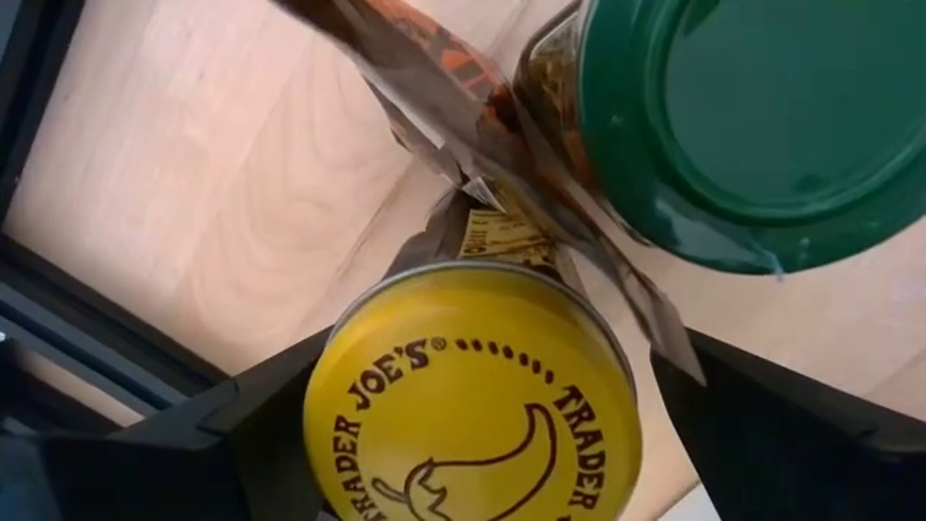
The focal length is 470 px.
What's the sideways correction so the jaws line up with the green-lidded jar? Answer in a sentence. In the left-right direction, the green-lidded jar is displaced from the claw by 1.8 cm right.
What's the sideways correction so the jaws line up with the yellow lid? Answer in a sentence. In the left-right direction, the yellow lid is displaced from the claw by 0.9 cm left.
